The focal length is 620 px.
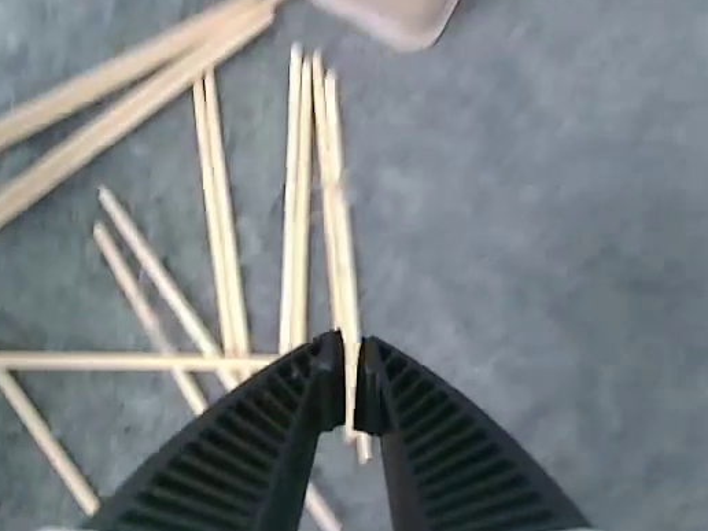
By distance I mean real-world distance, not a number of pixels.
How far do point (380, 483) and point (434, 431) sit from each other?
21.3 cm

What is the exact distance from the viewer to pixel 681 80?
331 millimetres

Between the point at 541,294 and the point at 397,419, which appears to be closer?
the point at 397,419

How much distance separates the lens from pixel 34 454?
0.29 metres

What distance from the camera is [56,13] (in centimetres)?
31.2

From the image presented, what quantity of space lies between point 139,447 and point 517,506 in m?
0.25

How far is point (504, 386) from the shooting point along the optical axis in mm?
309

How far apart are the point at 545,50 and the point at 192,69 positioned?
0.18 m

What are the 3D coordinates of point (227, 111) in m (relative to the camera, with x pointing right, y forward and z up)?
(-0.063, 0.311, 0.076)

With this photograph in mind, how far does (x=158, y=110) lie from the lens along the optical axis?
309mm

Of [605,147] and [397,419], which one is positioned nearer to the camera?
[397,419]

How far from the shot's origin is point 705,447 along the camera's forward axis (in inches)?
12.26

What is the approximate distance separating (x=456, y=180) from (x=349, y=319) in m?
0.09

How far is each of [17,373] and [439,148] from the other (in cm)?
22.7

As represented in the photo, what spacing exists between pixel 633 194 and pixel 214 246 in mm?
219

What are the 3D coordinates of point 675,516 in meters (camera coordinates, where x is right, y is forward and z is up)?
(0.163, 0.307, -0.127)

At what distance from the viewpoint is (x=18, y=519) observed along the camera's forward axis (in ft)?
0.94

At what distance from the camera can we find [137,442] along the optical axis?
294 millimetres

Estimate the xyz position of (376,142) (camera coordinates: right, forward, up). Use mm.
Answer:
(12, 316, 63)

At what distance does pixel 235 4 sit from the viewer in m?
0.32

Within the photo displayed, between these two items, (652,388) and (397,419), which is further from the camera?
(652,388)
